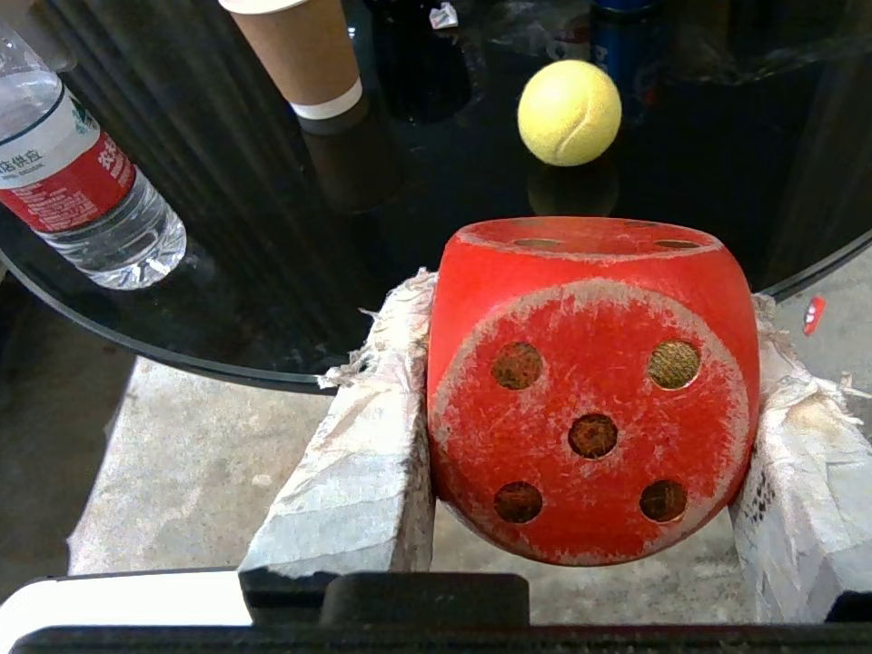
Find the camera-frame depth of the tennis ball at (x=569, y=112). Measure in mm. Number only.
346

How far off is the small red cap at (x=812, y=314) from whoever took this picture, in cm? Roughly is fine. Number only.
79

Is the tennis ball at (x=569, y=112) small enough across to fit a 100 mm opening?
yes

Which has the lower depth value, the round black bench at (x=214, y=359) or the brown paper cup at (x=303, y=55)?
round black bench

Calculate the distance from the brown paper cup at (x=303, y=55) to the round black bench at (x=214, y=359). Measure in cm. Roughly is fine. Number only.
22

